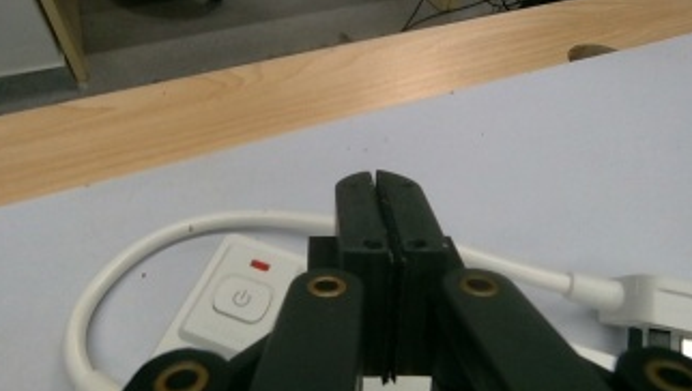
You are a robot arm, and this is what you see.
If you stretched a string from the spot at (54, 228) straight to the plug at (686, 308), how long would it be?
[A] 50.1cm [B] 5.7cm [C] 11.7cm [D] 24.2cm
[D]
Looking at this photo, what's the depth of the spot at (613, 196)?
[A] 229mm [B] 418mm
[A]
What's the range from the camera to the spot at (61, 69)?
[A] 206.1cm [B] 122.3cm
[B]
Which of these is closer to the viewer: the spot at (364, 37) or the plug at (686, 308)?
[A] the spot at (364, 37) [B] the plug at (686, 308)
[B]
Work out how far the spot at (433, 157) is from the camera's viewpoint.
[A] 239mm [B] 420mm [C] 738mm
[A]
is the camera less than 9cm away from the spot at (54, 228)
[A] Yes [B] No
[B]
